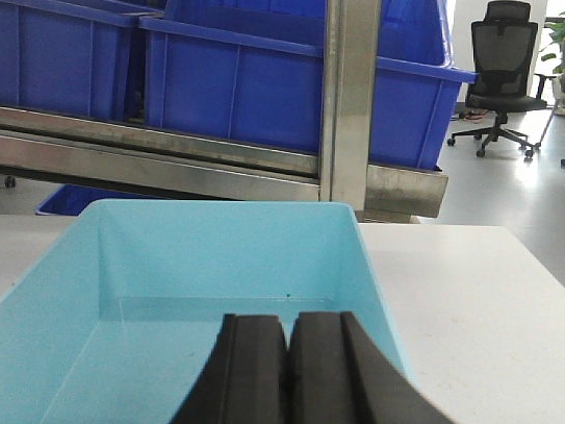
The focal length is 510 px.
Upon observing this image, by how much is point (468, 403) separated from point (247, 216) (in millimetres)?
234

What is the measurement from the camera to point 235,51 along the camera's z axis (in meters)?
0.696

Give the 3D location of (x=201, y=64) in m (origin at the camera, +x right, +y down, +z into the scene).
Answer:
(-0.111, -0.203, 0.705)

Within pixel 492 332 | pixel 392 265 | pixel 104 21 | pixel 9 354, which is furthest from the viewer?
pixel 104 21

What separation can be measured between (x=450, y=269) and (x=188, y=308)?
0.294 meters

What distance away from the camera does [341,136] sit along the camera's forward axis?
25.87 inches

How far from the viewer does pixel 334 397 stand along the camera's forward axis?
0.084 meters

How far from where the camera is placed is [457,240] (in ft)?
2.156

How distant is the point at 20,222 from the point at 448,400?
0.549 metres

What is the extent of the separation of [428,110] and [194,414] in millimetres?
681

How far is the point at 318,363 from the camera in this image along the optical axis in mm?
93

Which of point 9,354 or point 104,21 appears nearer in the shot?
point 9,354

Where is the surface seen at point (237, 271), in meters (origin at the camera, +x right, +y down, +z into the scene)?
(-0.042, 0.056, 0.486)

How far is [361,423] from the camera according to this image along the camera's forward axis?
0.078m

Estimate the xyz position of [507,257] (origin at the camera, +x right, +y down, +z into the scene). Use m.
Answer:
(0.263, 0.054, 0.609)

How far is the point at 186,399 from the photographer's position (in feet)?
0.283

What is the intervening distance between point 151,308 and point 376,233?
0.314 m

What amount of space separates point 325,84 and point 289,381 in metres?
0.589

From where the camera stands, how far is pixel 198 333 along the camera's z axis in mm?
447

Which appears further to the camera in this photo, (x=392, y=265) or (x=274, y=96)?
(x=274, y=96)

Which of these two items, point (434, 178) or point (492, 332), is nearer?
point (492, 332)

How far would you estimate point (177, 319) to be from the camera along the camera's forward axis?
0.465 meters

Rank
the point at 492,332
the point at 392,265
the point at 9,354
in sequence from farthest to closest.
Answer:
the point at 392,265
the point at 492,332
the point at 9,354
